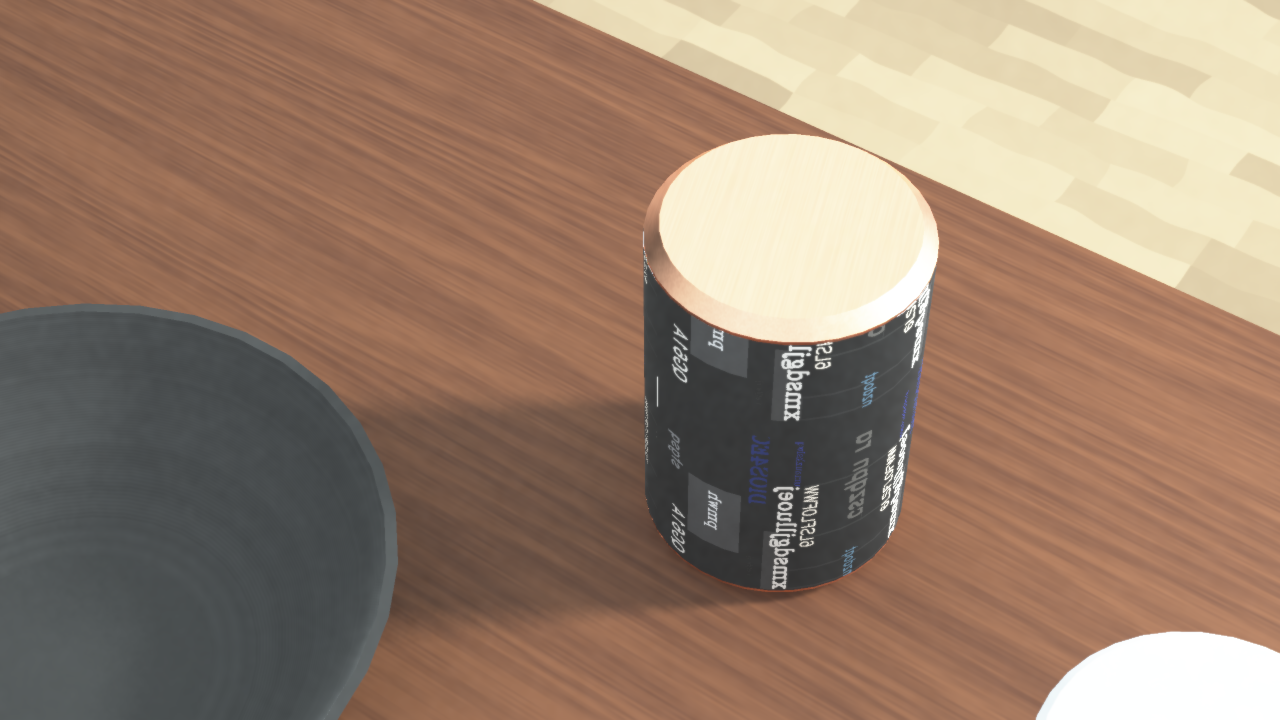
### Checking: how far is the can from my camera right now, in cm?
48.6 cm.

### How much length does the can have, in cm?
12.6 cm.

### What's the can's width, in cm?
7.1 cm.

